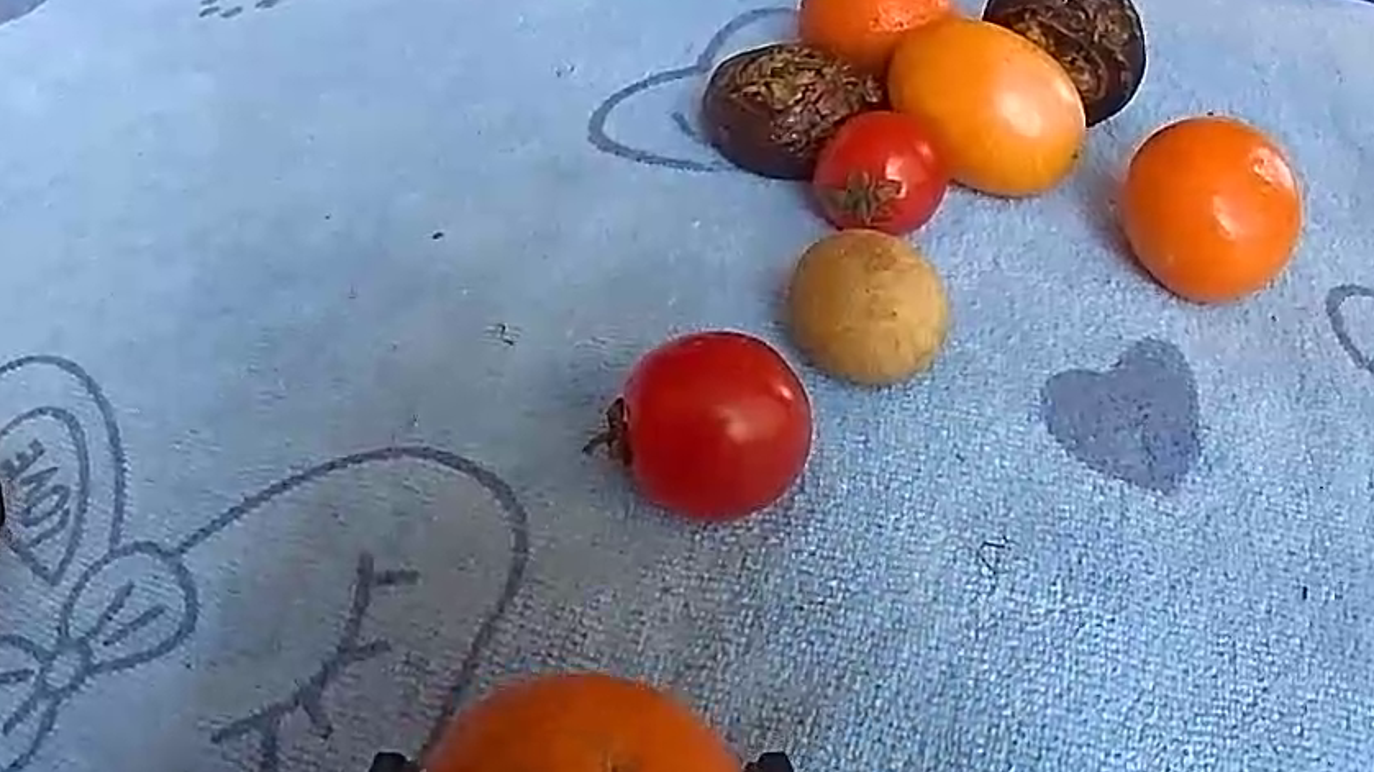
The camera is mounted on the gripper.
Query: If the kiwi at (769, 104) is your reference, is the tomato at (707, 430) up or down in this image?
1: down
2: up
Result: 1
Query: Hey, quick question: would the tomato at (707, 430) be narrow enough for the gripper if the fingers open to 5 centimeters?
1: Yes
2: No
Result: 1
